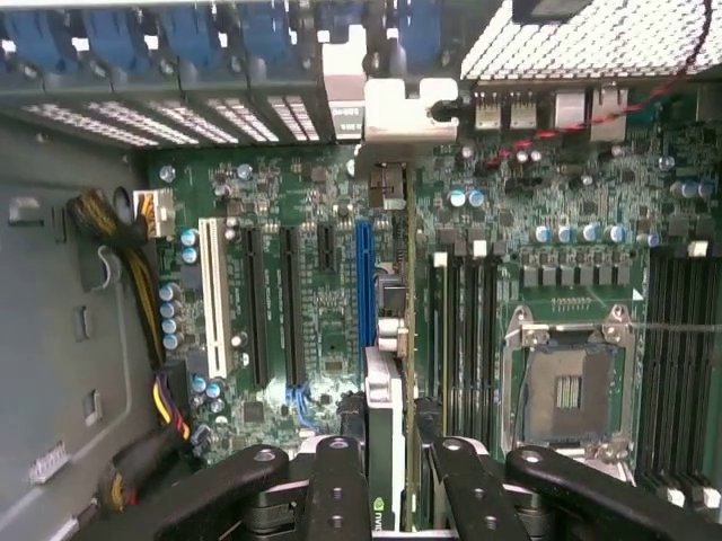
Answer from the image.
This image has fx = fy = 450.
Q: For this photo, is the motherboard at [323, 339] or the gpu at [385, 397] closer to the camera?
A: the gpu
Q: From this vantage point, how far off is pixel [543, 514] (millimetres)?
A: 93 millimetres
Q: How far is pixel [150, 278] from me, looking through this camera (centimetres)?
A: 23.4 centimetres
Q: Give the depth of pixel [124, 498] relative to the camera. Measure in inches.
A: 7.5 inches
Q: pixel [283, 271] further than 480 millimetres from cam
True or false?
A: false
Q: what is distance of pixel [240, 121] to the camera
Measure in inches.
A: 6.9 inches
